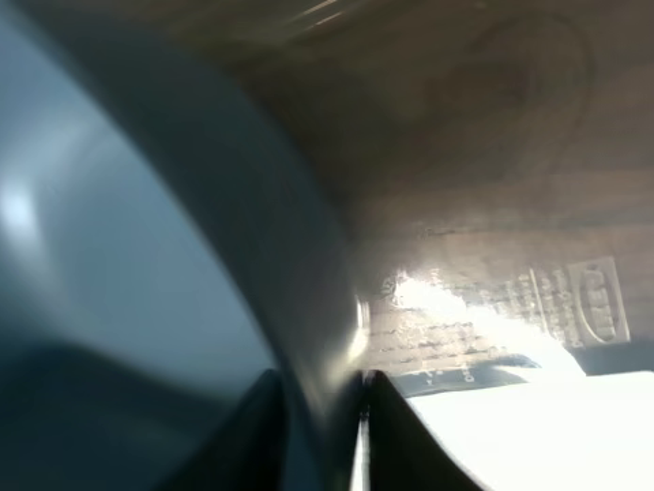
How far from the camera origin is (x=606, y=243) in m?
0.116

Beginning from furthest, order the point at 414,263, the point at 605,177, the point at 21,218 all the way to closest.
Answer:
the point at 21,218 → the point at 414,263 → the point at 605,177

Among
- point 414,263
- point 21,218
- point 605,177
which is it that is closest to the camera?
point 605,177

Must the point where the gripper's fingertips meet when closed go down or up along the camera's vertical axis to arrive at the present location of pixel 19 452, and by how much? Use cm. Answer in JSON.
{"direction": "down", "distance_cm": 3.1}

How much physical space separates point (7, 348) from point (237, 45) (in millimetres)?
132

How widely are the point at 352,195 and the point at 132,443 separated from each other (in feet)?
0.364

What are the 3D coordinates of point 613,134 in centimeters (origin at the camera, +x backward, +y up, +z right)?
(-10.7, 2.7, 7.0)

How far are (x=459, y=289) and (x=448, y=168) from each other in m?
0.036

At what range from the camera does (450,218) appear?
0.126 meters

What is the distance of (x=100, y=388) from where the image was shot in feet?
0.517

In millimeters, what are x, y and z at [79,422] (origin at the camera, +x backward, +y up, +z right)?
(-150, -61, -85)

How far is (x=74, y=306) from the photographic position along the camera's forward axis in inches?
6.43

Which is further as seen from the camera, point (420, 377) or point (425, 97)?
point (420, 377)

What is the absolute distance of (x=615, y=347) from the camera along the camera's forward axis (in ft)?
0.403

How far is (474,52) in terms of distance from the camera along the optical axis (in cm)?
11.1

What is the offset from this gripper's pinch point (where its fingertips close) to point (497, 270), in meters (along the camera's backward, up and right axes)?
(-0.031, 0.027, 0.050)

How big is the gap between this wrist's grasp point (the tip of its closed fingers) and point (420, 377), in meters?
0.059

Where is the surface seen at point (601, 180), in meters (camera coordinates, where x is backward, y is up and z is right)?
(-0.111, 0.016, 0.069)

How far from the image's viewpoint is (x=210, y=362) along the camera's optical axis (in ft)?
0.505

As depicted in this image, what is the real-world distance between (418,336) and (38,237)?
14.0cm

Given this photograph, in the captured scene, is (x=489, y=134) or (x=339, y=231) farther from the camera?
(x=339, y=231)

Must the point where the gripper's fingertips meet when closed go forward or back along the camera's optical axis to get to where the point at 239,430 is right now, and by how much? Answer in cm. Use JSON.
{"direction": "back", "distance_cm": 3.0}

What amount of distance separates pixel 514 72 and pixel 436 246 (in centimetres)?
4.9

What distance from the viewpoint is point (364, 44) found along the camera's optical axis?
0.118 metres

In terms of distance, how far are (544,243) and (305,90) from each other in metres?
0.079

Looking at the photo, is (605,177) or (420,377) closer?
(605,177)

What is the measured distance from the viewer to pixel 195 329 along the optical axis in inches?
6.07
